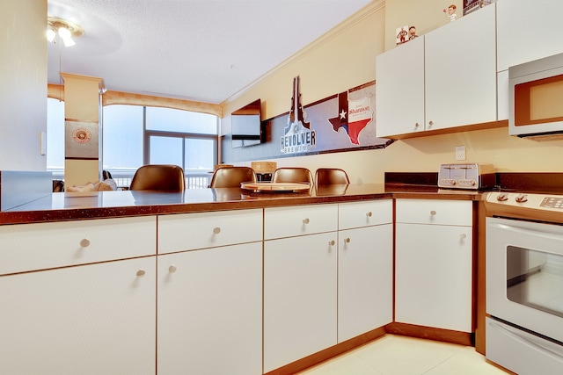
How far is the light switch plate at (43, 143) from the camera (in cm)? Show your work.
Opposite edges: (43, 131), (43, 155)
True size ≈ 12.5 cm
Size in the image = 155 - 131 = 24 px
Focal length ≈ 290 px
Distance = focal length * true size / size in the image = 290 * 12.5 / 24 = 151.0 cm
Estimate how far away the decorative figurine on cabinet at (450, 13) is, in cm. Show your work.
Opposite edges: (451, 4), (451, 21)
True size ≈ 12.3 cm
Size in the image = 21 - 4 = 17 px
Distance = focal length * true size / size in the image = 290 * 12.3 / 17 = 209.8 cm
